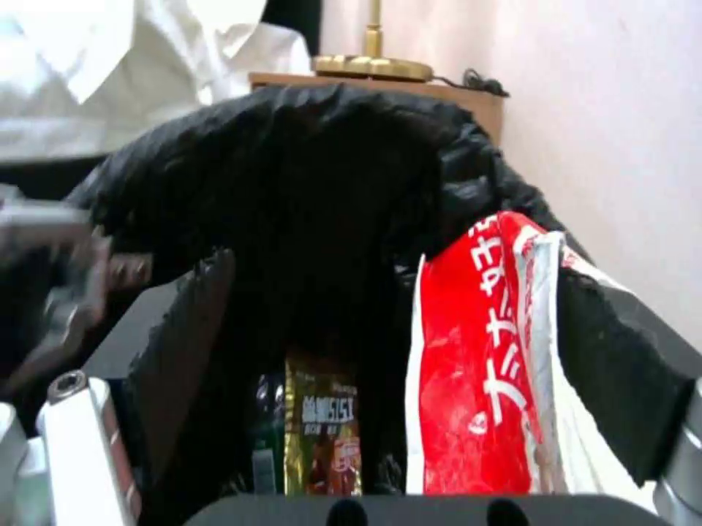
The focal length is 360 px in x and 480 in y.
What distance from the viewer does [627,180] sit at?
642 millimetres

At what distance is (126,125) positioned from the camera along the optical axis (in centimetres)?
52.1

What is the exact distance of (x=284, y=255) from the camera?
24.1 cm

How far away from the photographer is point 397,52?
0.871m

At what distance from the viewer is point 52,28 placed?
1.419 ft

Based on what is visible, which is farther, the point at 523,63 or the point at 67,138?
the point at 523,63

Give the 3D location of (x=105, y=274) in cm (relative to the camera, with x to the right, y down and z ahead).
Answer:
(-9.5, 0.3, 13.6)

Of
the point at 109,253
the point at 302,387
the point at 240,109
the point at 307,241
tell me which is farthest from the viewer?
the point at 302,387

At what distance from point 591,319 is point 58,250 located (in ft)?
0.553

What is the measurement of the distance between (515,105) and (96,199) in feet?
2.523

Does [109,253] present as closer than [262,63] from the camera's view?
Yes

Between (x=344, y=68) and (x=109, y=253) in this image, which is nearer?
(x=109, y=253)

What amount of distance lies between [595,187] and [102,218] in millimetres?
779

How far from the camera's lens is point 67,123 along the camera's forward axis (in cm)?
48.0

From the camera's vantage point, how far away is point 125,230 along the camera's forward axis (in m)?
0.155

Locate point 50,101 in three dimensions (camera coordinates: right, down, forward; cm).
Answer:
(-39.2, -15.9, 46.1)

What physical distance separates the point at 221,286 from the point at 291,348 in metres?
0.185

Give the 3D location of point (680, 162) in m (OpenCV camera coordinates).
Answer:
(0.555, -0.127, 0.596)

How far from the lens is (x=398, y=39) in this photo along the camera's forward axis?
2.822 feet

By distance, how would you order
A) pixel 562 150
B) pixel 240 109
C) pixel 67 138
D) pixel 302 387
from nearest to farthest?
pixel 240 109 → pixel 302 387 → pixel 67 138 → pixel 562 150

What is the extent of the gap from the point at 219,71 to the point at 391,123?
2.100 ft

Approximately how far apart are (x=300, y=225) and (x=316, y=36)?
2.848 feet

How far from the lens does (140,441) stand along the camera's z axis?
0.249 ft
